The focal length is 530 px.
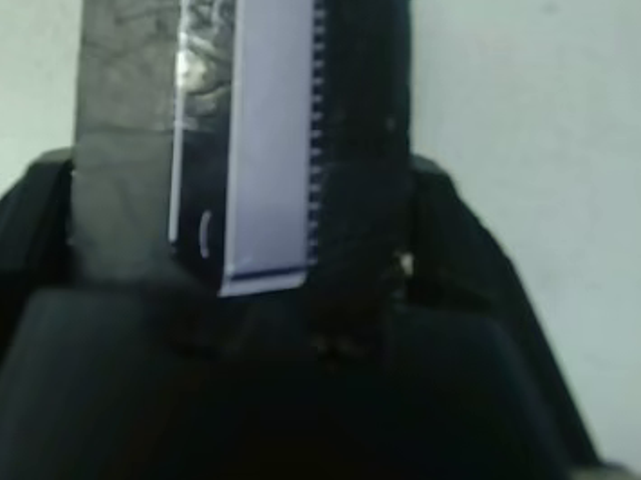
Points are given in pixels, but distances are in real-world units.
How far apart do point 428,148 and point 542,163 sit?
0.030 meters

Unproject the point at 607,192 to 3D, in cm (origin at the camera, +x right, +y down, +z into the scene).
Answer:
(7.1, -1.2, 14.6)

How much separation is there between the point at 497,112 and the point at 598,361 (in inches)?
2.46

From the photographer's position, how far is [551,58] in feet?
0.493

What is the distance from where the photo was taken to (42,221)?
77 millimetres

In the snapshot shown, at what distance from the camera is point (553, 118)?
5.76 inches

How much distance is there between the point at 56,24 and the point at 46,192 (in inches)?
2.00

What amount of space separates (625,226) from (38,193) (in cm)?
13.6

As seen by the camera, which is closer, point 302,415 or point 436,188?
point 302,415

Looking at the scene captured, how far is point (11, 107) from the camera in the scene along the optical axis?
0.102 m

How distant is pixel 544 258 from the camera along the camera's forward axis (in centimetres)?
13.7

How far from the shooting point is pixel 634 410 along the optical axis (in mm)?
136

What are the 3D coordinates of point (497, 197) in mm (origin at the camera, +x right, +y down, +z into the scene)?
(42, -10, 136)

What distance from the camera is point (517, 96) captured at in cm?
14.4

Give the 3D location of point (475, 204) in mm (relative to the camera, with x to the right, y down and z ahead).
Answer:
(36, -9, 134)

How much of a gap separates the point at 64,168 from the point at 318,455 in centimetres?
6.6

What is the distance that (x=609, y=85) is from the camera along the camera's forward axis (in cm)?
15.4

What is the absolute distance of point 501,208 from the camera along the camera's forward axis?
5.34 inches

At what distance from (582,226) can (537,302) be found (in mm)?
24

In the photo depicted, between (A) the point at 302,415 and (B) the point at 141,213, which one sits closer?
(A) the point at 302,415
